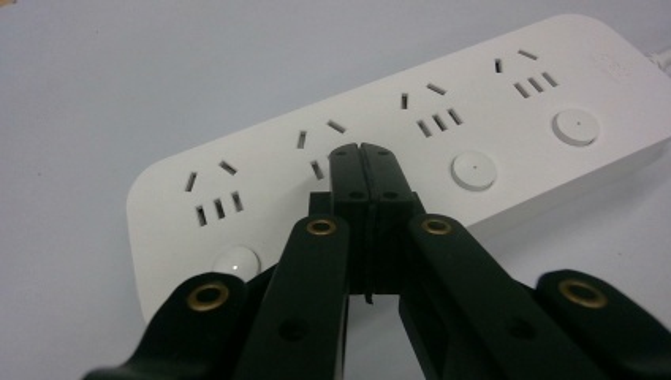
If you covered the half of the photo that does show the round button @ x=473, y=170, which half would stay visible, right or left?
left

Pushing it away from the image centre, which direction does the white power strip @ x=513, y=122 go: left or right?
right

